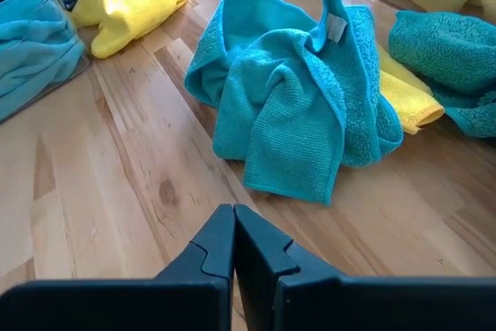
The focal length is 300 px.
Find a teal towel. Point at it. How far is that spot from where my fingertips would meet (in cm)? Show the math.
Where the fingertips would meet: pixel (237, 217), depth ~ 10.9 cm
Teal towel: pixel (288, 82), depth ~ 23.6 cm
Forward = object depth - fingertip depth = 23.6 - 10.9 = 12.7 cm
Right of the fingertips ~ 5.3 cm
Down from the fingertips ~ -8.5 cm
Distance = sqrt(forward**2 + right**2 + down**2) = sqrt(12.7**2 + 5.3**2 + (-8.5)**2) = 16.2 cm
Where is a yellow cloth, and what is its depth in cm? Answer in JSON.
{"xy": [407, 93], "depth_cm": 22.8}
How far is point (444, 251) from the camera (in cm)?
20.2
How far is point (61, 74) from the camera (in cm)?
44.6
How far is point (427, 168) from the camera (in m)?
0.233
